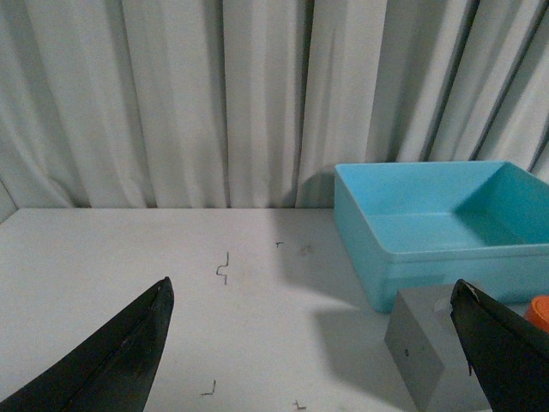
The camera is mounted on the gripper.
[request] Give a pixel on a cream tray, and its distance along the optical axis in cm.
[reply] No cream tray in view.
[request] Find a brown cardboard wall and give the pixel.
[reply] No brown cardboard wall in view.
